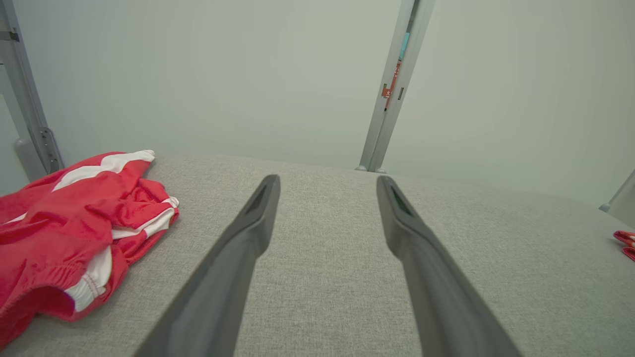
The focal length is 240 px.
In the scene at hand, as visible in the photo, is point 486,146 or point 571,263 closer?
point 571,263

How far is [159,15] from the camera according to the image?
1.907ft

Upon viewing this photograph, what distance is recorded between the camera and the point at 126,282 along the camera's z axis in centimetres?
20.2

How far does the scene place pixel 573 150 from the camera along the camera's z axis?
0.784m

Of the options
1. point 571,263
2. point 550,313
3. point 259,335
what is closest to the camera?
point 259,335

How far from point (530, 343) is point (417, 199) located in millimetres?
222

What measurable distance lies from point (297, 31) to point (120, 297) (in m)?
0.628

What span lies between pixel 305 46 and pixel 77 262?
0.618 meters

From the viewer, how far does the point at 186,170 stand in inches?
14.83

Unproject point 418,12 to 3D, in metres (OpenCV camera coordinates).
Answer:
(0.254, -0.395, 0.600)

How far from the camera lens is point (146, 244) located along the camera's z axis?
0.753 ft

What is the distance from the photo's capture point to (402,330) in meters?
0.204

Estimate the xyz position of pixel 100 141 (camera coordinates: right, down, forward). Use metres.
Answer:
(-0.678, -0.088, 0.729)

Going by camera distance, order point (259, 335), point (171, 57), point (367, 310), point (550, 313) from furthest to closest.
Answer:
point (171, 57) → point (550, 313) → point (367, 310) → point (259, 335)

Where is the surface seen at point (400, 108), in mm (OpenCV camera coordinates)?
(242, -179, 709)

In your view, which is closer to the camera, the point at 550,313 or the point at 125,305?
the point at 125,305

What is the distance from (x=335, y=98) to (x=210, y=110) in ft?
1.189

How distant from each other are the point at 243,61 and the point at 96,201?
50.9 centimetres

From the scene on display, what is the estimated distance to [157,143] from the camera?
73.8cm

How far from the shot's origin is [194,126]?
71.8cm

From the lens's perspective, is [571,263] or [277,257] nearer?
[277,257]

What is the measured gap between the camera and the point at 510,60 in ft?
2.141

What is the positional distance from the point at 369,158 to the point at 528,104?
499mm
